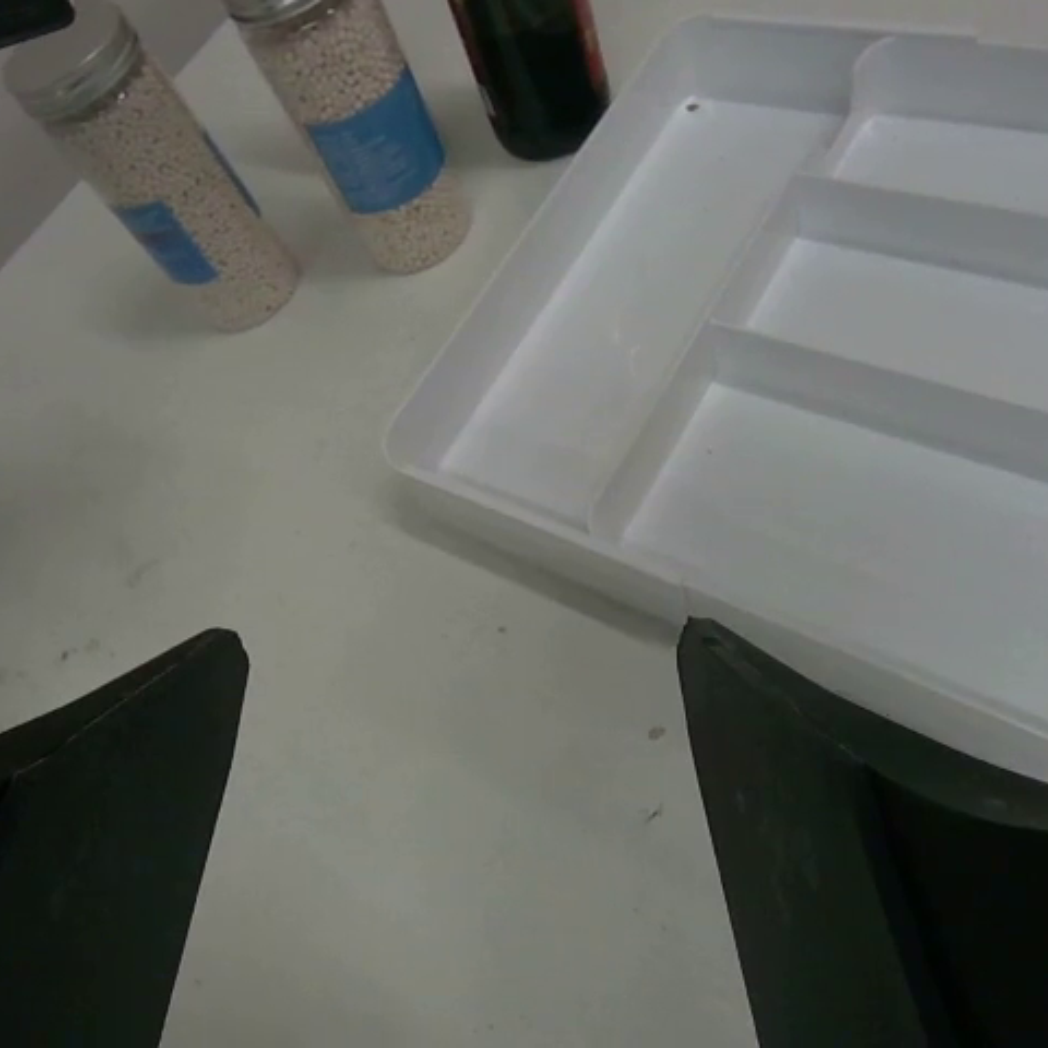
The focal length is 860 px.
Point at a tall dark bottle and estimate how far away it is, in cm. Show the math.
Pixel: (536, 53)
Edges: (480, 85), (601, 54)
Size in the image = √((601 − 480)² + (85 − 54)²) = 125 px
Real size ≈ 6.0 cm
Depth = focal length × real size / size in the image = 860 × 6.0 / 125 = 41.3 cm
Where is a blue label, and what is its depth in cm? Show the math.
Pixel: (385, 153)
Edges: (333, 178), (431, 122)
Size in the image = √((431 − 333)² + (178 − 122)²) = 113 px
Real size ≈ 5.2 cm
Depth = focal length × real size / size in the image = 860 × 5.2 / 113 = 39.6 cm
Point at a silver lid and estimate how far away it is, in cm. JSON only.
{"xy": [64, 70], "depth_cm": 34.1}
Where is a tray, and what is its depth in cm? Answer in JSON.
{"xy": [817, 372], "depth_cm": 31.5}
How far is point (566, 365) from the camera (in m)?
0.376
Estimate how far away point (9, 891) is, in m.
0.076
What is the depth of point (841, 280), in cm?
35.0
